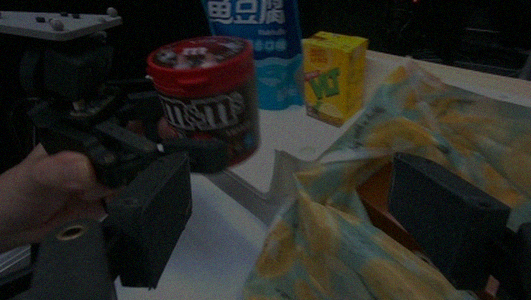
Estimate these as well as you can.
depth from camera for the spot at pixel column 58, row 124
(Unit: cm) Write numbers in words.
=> Seventeen centimetres.
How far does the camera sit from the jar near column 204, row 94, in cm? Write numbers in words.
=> Sixteen centimetres.
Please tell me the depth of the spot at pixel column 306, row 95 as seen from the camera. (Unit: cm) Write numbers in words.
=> Thirty-seven centimetres.
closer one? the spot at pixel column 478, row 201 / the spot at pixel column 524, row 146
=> The spot at pixel column 478, row 201.
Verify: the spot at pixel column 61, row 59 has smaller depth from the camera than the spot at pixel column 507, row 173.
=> Yes.
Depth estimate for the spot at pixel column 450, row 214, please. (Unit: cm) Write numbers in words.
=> Seven centimetres.
